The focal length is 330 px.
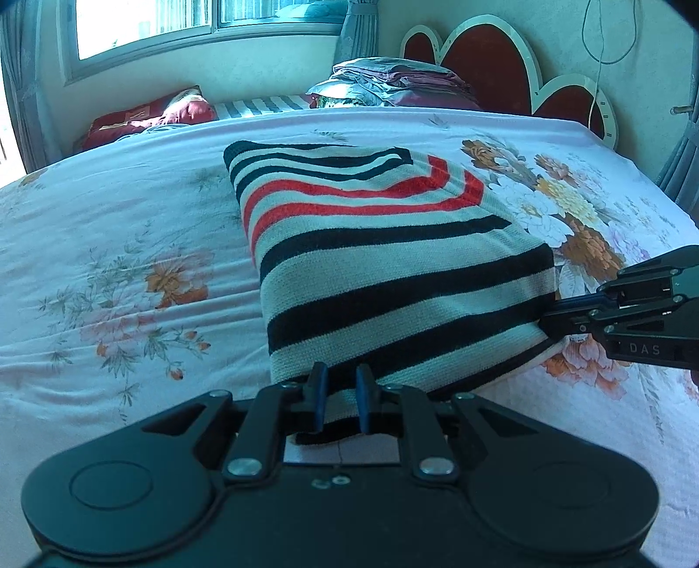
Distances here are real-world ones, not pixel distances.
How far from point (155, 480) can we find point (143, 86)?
6.383ft

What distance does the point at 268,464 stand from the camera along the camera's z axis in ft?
0.199

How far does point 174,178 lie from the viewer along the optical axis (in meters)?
0.334

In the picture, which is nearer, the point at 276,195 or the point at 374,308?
the point at 374,308

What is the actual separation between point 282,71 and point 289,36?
22.9cm

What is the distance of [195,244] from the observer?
26.2 cm

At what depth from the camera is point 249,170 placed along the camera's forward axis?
26.9cm

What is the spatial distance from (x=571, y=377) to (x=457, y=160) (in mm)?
352

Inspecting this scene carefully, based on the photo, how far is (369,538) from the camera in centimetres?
4.2

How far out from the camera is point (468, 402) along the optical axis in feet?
0.296

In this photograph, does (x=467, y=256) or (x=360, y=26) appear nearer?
(x=467, y=256)

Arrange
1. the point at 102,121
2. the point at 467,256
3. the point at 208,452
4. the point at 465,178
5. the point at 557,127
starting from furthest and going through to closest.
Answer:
the point at 102,121
the point at 557,127
the point at 465,178
the point at 467,256
the point at 208,452

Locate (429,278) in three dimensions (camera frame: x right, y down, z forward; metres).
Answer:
(0.054, -0.011, 0.198)

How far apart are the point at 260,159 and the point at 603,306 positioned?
31.1cm

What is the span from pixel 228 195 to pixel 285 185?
10.7cm

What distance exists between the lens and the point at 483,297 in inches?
7.92

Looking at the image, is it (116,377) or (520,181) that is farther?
(520,181)

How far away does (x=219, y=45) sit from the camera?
1279 millimetres

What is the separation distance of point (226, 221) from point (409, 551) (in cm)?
29.5

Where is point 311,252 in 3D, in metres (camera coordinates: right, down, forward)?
(-0.018, -0.026, 0.191)

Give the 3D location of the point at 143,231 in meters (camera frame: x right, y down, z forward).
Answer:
(-0.193, -0.063, 0.270)

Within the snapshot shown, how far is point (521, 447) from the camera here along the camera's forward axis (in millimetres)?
61

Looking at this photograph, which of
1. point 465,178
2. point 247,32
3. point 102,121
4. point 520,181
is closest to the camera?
point 465,178
